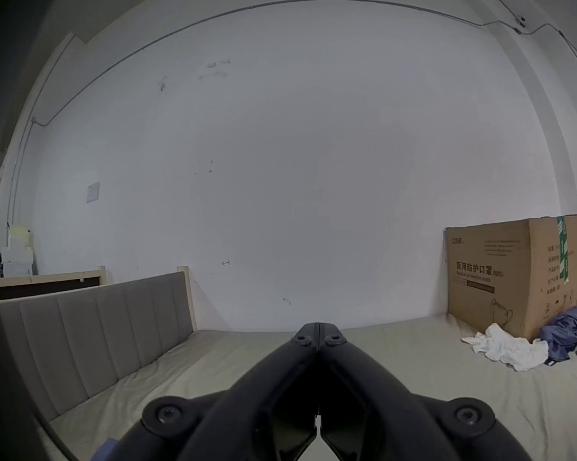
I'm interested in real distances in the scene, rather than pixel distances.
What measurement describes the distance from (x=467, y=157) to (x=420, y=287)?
872 mm

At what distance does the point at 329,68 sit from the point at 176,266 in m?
1.62

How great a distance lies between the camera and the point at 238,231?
1199 millimetres

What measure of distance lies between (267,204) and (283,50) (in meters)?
1.17

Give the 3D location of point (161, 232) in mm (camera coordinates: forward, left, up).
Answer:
(1281, 835, -16)

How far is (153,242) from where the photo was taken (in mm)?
1287

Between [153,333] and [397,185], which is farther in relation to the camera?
[397,185]

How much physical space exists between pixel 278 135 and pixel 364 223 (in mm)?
704

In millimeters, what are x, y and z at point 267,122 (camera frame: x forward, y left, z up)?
(1210, 144, 648)

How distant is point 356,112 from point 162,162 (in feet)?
4.30

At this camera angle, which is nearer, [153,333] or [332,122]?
[153,333]

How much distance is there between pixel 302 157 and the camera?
1164mm

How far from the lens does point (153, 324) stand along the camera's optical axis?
0.83m

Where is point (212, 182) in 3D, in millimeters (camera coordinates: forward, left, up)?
(1241, 456, 281)

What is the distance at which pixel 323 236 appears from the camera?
1.12 m

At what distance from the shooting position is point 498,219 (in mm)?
938

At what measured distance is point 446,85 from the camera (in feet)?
3.36

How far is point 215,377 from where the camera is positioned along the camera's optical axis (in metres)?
0.66

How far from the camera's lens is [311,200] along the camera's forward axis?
45.00 inches

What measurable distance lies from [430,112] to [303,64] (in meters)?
0.91

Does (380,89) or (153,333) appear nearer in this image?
(153,333)
